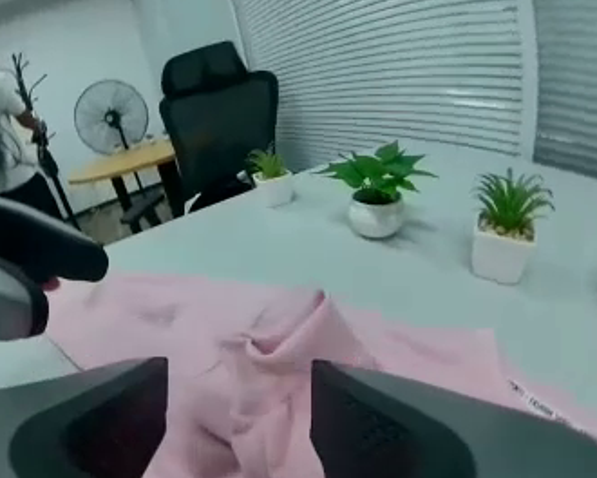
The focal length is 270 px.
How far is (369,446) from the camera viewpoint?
0.06m

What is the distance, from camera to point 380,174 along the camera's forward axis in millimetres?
280

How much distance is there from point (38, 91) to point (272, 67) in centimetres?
283.2

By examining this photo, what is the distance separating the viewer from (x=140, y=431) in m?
0.06

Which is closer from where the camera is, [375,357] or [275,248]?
[375,357]

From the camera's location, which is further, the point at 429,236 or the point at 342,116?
the point at 342,116

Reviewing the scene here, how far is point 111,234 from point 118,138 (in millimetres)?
1007

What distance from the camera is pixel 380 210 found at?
28.0 centimetres

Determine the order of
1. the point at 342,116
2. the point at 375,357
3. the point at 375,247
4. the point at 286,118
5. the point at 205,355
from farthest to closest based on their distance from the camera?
the point at 286,118, the point at 342,116, the point at 375,247, the point at 205,355, the point at 375,357

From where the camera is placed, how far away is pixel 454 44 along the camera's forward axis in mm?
513

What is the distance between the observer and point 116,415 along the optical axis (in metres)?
0.05

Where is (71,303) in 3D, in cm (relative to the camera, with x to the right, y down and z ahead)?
(-26.4, 8.0, 24.9)

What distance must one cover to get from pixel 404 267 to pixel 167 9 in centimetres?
238.3

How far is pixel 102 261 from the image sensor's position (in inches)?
5.30

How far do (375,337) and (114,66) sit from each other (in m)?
3.47

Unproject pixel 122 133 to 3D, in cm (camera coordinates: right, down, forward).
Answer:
(-173.7, -108.4, 225.9)

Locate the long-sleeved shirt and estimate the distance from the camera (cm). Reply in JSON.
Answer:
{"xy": [203, 321], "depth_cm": 22.3}

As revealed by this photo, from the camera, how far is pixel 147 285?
0.27 m
